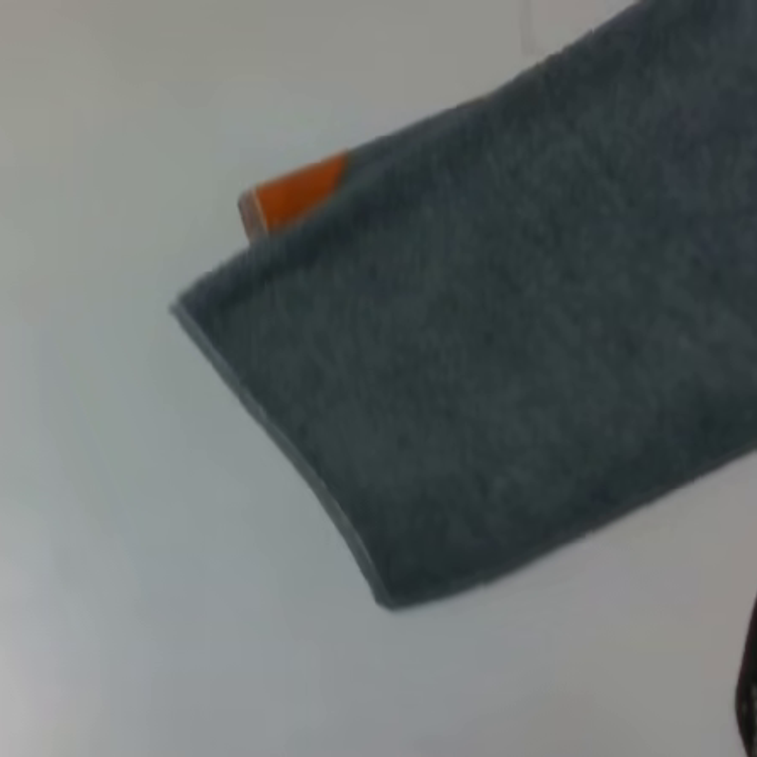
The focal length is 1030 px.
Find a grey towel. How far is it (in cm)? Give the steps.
Location: (521, 325)
Edge pixels: (465, 104), (657, 498)
Span in the image = sqrt((657 - 465)**2 + (498 - 104)**2) = 438 px
Real span ~ 15.5 cm
Depth = focal length * real span / span in the image = 1030 * 15.5 / 438 = 36.4 cm
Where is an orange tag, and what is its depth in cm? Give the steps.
Location: (296, 190)
Edge pixels: (241, 218), (342, 177)
Span in the image = sqrt((342 - 241)**2 + (218 - 177)**2) = 109 px
Real span ~ 4.0 cm
Depth = focal length * real span / span in the image = 1030 * 4.0 / 109 = 37.8 cm
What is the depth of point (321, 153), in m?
0.39
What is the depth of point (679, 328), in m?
0.36
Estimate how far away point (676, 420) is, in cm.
35.3
